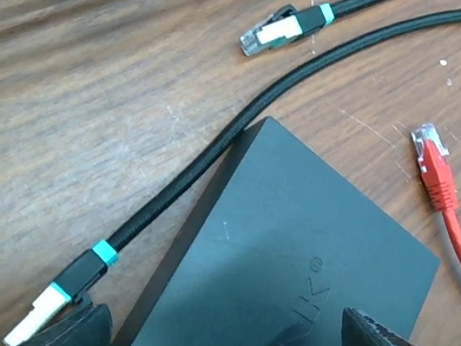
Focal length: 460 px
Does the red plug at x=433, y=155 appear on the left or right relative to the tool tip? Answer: Right.
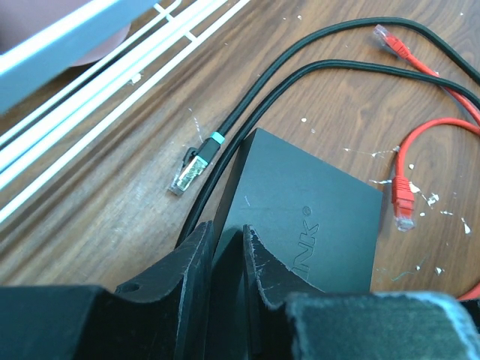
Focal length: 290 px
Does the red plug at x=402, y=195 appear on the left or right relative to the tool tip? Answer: Right.
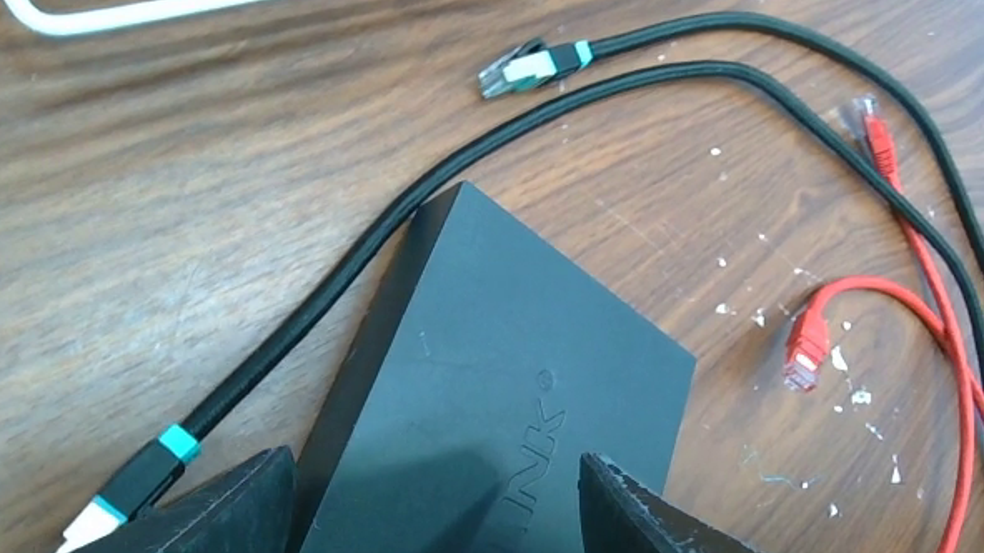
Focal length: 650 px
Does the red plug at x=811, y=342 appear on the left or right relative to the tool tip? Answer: Right.
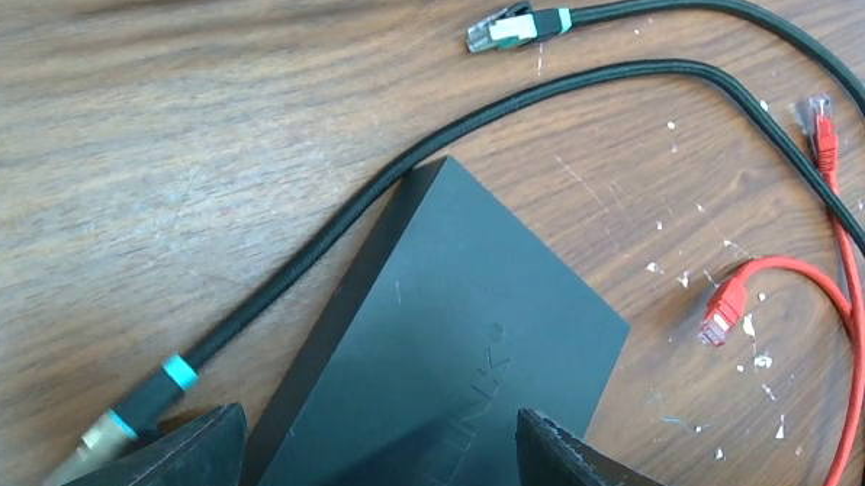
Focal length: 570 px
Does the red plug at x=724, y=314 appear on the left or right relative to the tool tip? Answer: Right.
